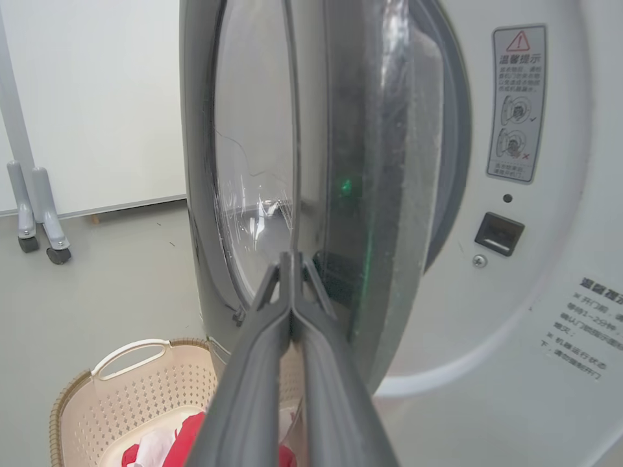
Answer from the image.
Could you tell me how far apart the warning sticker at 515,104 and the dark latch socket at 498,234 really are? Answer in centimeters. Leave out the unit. 5.8
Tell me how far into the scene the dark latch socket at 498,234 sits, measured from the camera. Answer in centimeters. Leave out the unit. 15.1
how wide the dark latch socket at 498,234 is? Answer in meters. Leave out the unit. 0.018
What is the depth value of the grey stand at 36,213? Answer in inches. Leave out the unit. 37.1
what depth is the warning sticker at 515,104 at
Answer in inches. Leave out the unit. 5.2
